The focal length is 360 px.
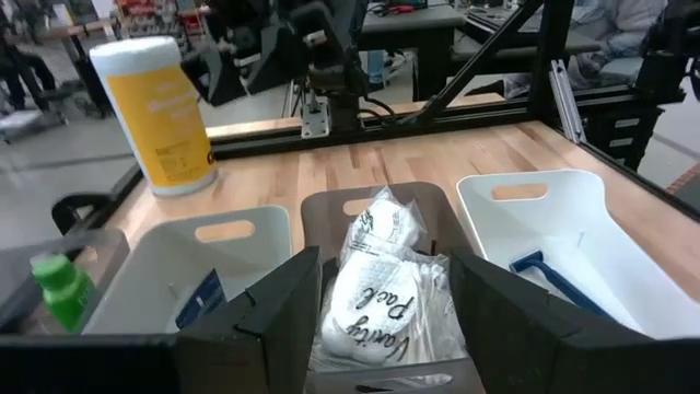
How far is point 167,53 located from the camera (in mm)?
469

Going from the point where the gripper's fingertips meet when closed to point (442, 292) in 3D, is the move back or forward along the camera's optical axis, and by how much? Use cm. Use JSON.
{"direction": "forward", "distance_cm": 14.0}

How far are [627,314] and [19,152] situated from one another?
434.3 cm

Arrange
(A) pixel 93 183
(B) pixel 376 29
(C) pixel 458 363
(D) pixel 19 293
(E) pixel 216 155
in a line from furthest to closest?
(A) pixel 93 183, (B) pixel 376 29, (E) pixel 216 155, (D) pixel 19 293, (C) pixel 458 363

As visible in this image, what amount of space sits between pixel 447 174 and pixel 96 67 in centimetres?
49.3

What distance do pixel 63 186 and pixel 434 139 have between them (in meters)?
2.948

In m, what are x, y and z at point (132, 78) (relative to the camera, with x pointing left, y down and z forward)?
(0.281, -0.156, 0.448)

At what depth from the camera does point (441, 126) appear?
64.6 centimetres

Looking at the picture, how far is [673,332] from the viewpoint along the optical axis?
10.07 inches

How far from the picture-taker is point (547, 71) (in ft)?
1.996

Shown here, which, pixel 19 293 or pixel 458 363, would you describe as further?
pixel 19 293

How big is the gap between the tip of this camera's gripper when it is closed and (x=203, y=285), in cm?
16.8

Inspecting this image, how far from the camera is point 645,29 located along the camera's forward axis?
1.140 m

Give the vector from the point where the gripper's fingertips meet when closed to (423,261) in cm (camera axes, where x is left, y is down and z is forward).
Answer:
(-4.1, 2.4, 14.5)

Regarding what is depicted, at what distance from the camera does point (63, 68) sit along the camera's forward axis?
3910 mm

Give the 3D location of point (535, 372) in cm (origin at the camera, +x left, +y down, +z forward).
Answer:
(-3.3, 3.2, 6.4)

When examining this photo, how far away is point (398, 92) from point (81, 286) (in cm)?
343.5

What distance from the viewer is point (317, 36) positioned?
0.364 m

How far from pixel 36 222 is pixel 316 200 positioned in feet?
8.749

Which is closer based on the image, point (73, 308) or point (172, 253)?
point (73, 308)

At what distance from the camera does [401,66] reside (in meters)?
3.858

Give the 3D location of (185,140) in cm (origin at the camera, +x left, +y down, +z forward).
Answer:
(24.4, -8.7, 51.3)

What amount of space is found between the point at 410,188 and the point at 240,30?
24.0cm

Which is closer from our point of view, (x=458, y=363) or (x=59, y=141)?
(x=458, y=363)

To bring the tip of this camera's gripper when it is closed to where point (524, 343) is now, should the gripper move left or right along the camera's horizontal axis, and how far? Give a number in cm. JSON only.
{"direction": "right", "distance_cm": 2.3}

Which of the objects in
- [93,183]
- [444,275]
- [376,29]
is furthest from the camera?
[93,183]

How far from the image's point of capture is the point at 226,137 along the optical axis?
67.5 centimetres
